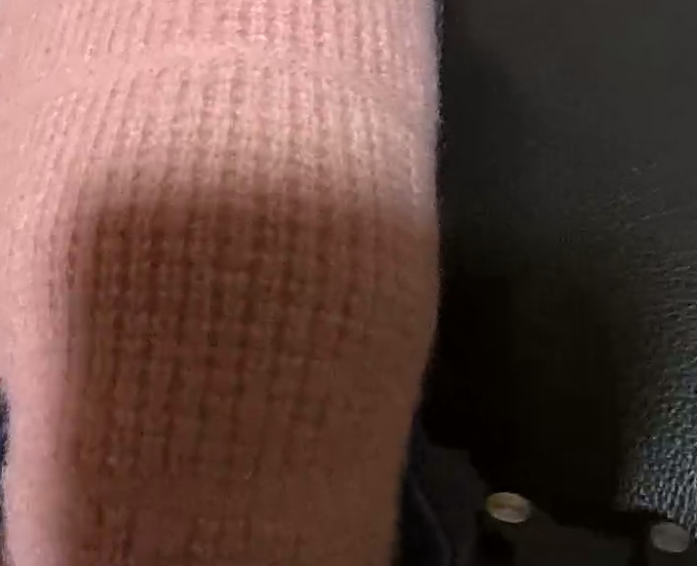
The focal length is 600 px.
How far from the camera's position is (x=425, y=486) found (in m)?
0.08

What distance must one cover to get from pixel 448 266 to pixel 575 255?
0.03 m

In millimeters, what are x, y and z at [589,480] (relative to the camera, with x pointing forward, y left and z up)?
(100, -46, -36)

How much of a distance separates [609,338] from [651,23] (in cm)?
7.9

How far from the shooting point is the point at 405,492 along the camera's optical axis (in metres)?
0.08

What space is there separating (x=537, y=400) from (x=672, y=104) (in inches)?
2.81

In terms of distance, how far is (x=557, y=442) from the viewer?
0.348ft

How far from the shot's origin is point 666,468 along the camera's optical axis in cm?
9.4

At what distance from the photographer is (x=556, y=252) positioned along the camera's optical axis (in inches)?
4.76

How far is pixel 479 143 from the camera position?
0.459 feet

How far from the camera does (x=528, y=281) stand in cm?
12.1

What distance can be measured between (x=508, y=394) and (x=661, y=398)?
0.102 feet

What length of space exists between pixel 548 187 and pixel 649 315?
0.04m

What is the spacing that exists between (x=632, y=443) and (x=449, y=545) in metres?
0.05

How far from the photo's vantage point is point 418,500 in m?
0.08

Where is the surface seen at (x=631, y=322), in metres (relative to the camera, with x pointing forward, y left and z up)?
(0.108, -0.056, -0.009)

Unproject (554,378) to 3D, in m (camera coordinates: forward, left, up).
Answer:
(0.111, -0.041, -0.019)

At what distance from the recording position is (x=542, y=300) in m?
0.12
